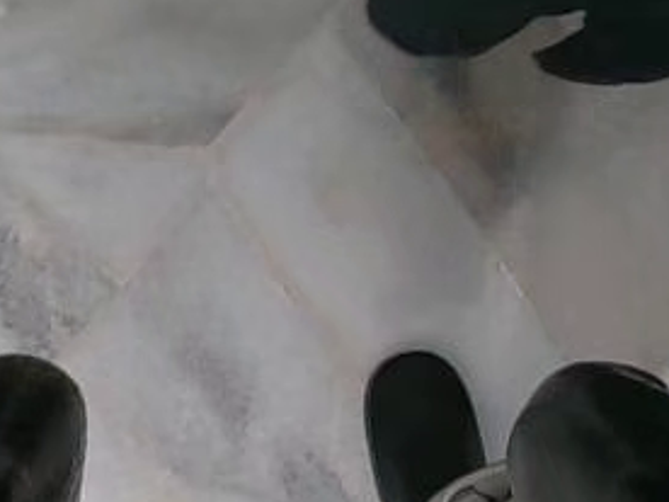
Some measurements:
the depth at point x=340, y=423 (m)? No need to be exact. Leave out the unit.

0.62

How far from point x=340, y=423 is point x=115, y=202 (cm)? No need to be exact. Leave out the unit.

20

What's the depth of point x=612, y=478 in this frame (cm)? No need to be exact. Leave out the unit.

8

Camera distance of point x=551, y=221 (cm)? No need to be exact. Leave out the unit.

63

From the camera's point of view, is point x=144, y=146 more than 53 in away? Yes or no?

No.

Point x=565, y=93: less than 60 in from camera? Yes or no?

Yes.

